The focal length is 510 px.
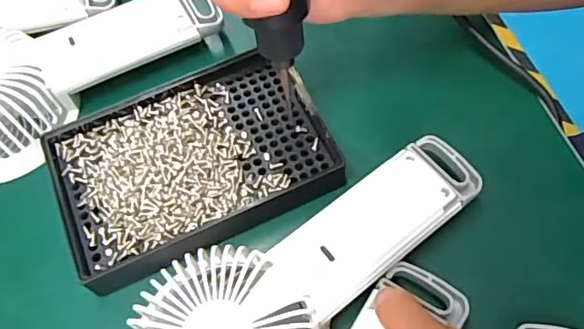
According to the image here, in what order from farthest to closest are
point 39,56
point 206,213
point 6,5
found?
point 6,5
point 39,56
point 206,213

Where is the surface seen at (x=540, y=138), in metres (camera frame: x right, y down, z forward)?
(0.135, -0.014, 0.279)

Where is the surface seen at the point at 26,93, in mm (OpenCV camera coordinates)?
(-145, -39, 281)

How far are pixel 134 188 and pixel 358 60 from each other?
0.485ft

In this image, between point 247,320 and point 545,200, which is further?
point 545,200

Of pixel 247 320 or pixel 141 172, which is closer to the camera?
pixel 247 320

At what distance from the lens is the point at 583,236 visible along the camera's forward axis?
0.842 feet

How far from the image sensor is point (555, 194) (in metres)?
0.266

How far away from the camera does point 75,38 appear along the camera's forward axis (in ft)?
0.948

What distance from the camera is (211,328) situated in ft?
0.672

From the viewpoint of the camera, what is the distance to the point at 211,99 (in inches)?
11.23

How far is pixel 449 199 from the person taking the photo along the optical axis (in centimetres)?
23.7

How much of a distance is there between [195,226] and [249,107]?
7.5cm

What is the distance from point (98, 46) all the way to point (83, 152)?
61 mm

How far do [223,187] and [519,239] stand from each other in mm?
151

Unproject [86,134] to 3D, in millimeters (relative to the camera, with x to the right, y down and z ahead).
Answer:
(-112, -17, 280)

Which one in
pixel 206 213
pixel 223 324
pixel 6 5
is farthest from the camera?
pixel 6 5

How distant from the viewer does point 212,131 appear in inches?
10.75

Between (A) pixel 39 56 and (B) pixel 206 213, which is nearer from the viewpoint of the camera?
(B) pixel 206 213

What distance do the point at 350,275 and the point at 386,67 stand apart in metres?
0.138

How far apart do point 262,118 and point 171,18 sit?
82 millimetres

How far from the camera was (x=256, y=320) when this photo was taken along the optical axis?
206 mm

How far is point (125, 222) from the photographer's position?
0.251 metres
